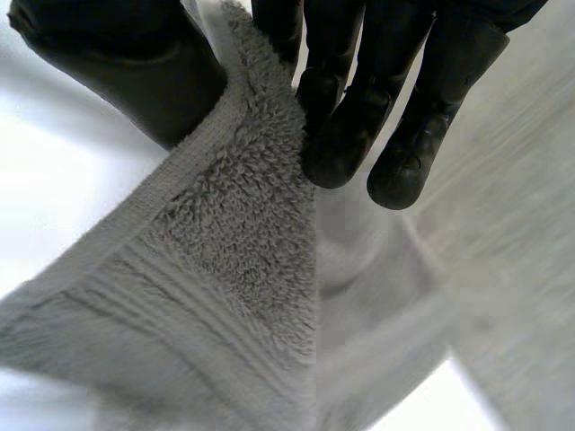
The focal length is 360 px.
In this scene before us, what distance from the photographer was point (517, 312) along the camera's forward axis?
1.719ft

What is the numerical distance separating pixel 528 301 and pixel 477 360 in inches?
4.79

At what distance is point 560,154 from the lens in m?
0.51

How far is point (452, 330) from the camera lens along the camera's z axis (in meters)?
0.58

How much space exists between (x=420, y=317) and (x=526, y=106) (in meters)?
0.37

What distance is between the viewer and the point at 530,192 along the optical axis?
1.724 ft

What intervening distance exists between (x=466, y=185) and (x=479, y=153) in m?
0.05

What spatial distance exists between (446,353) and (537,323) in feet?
0.46

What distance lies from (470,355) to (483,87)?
43.4 cm

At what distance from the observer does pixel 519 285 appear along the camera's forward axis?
525 mm

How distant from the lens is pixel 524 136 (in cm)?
53.5

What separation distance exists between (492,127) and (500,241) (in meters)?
0.18

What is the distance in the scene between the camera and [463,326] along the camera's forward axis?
0.57 metres

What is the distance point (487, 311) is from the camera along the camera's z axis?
54.9cm

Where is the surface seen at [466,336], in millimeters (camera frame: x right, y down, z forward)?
(293, 199, 564)

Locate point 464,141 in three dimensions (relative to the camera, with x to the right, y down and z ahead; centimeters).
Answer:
(30.2, -11.9, 58.8)

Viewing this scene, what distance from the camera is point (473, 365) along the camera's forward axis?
0.56 meters

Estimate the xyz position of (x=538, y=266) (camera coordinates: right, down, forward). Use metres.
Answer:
(0.372, 0.079, 0.512)
